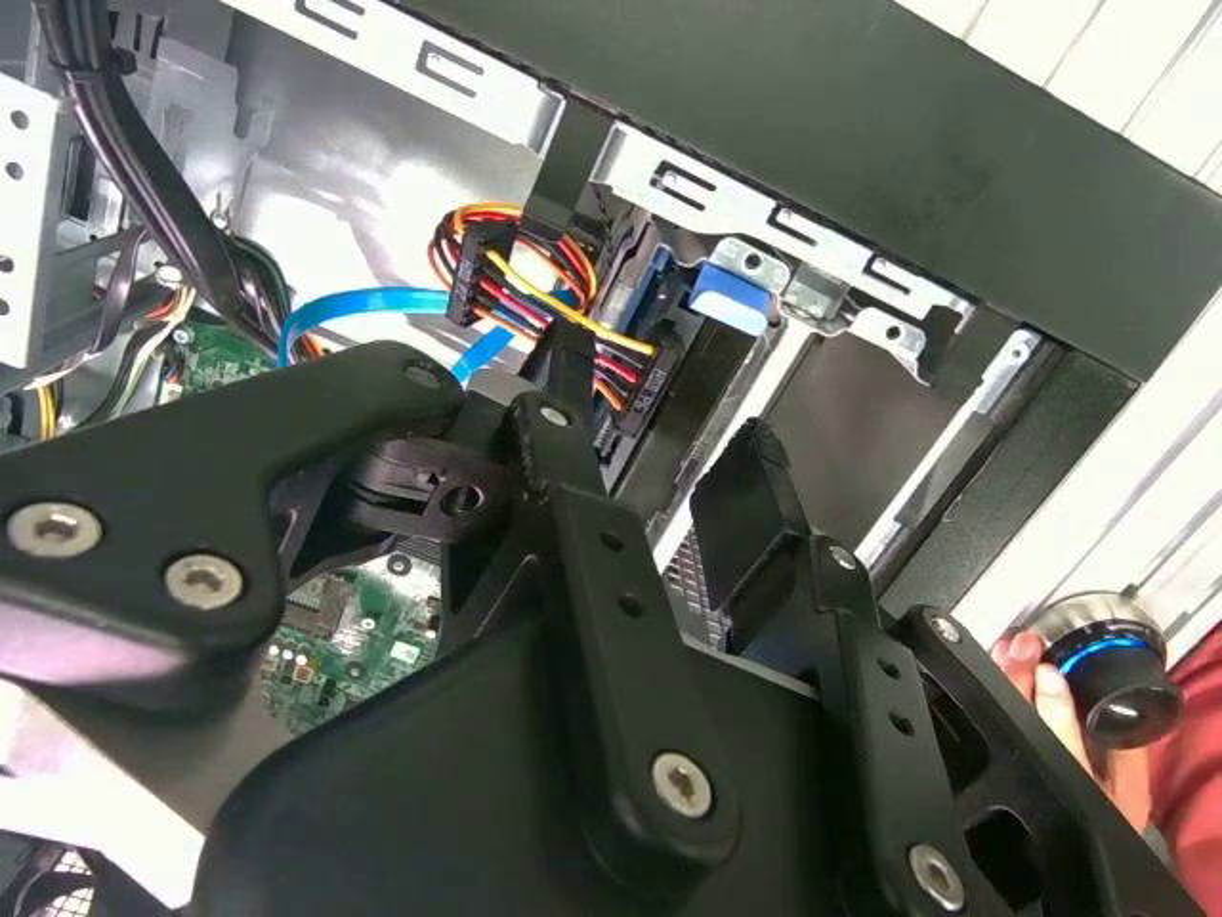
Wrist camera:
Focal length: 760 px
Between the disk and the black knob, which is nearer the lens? It looks like the disk is nearer.
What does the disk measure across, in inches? Best guess: 0.4 in.
